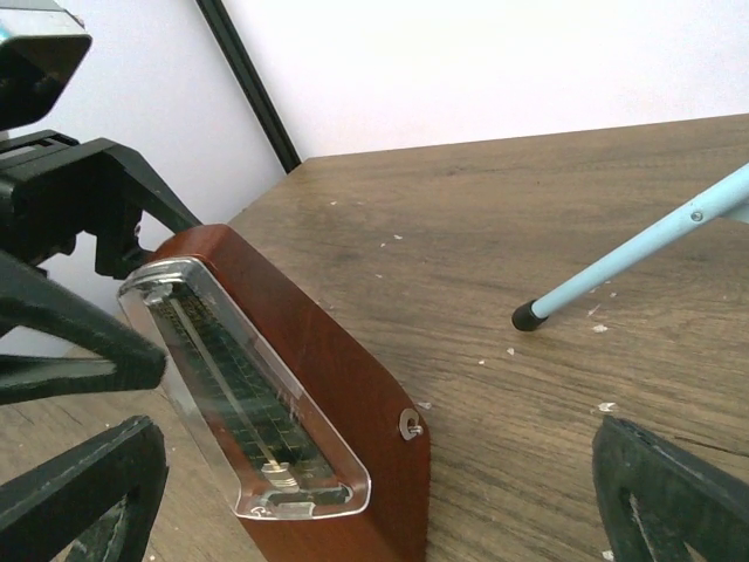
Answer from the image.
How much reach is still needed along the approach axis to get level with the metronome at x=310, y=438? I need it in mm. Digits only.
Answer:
84
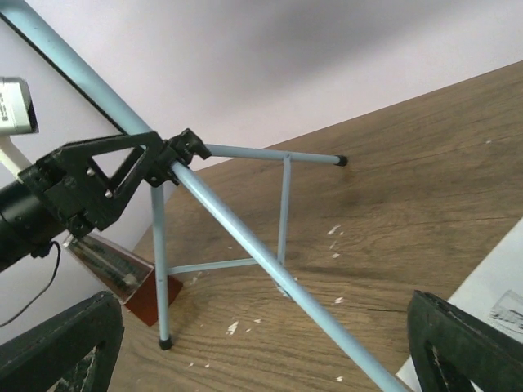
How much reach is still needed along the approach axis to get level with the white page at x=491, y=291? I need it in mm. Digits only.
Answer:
141
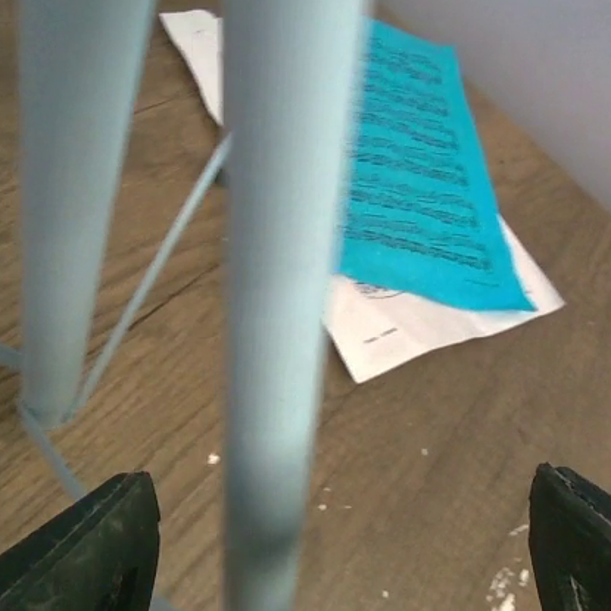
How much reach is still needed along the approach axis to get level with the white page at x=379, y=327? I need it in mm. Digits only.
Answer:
239
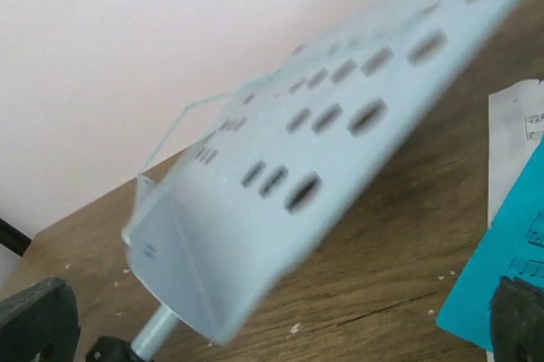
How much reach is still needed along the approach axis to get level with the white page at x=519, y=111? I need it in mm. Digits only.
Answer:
261
